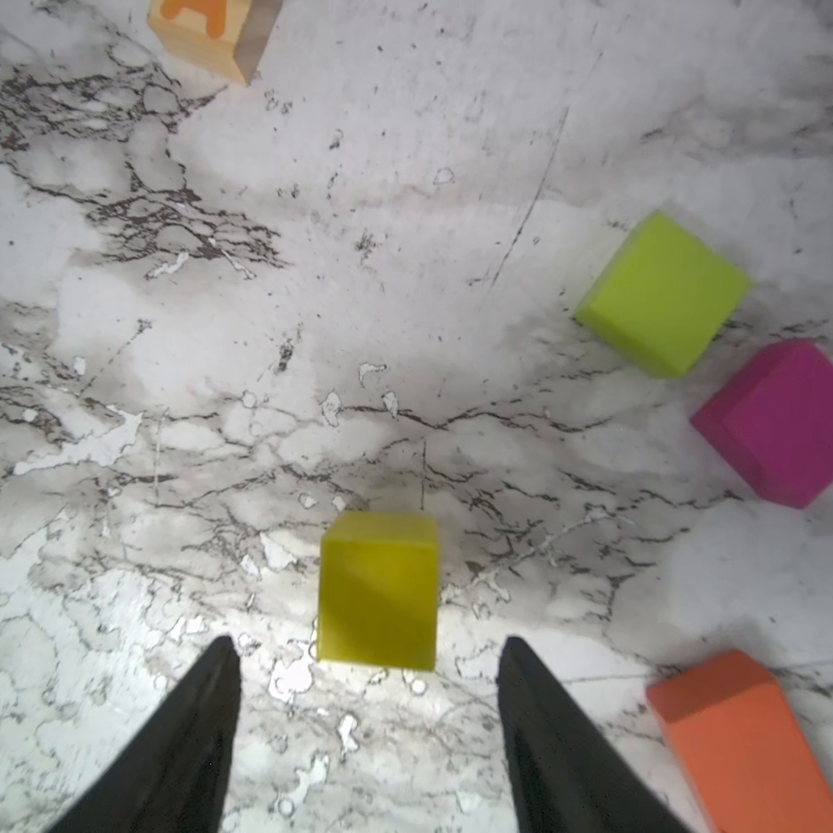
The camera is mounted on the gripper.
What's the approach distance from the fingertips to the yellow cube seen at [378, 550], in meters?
Around 0.022 m forward.
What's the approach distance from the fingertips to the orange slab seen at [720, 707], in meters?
Around 0.011 m forward.
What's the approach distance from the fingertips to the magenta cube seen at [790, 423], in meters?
Around 0.042 m forward.
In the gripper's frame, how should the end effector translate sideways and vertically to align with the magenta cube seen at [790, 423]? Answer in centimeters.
The gripper should go 11.0 cm right and 2.8 cm up.
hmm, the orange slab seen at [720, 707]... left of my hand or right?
I'd say right.
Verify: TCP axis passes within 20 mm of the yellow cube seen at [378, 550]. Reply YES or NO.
YES
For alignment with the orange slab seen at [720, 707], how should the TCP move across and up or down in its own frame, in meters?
Aligning the claw with the orange slab seen at [720, 707] in the gripper frame takes 0.092 m right and 0.033 m down.
